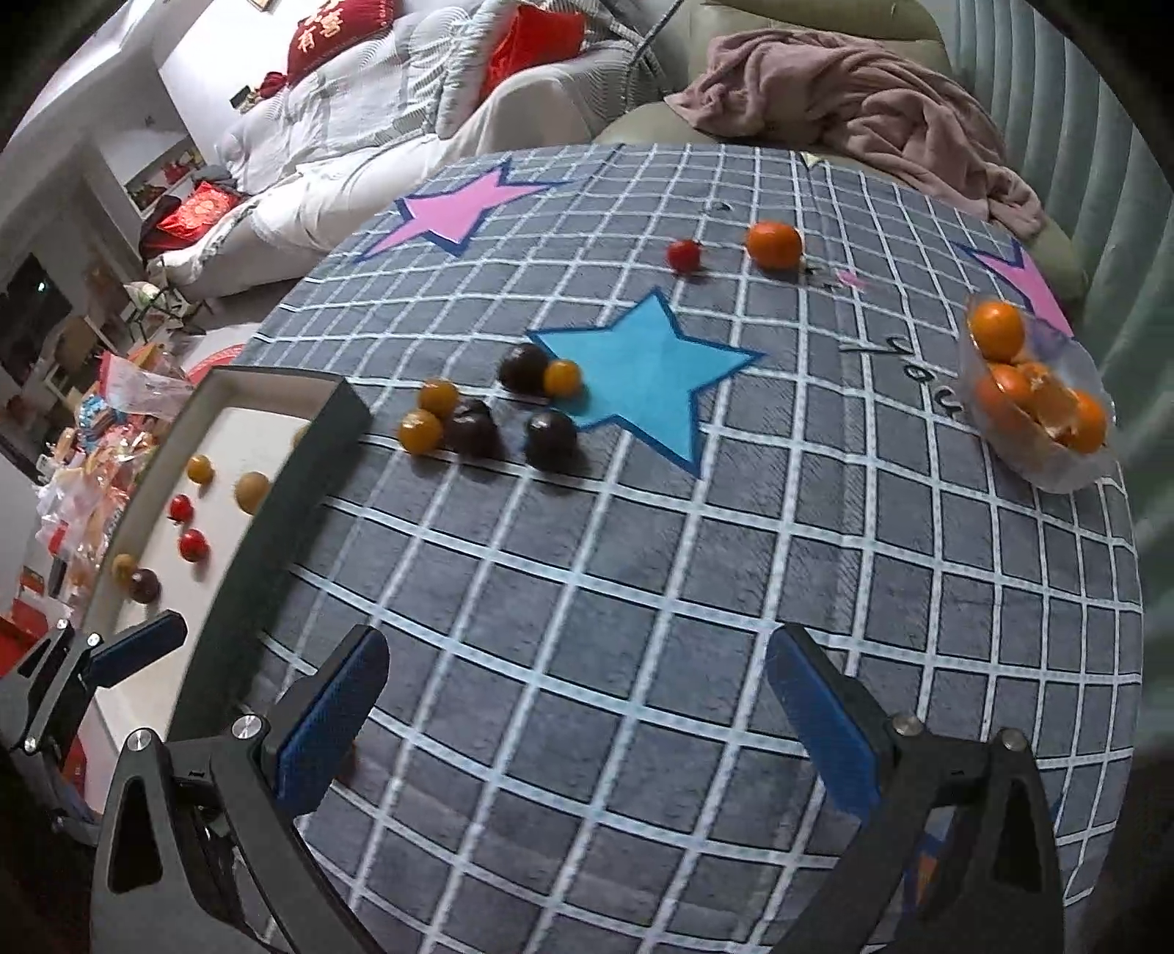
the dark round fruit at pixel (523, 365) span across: 23 mm.
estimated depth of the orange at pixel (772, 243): 231 mm.
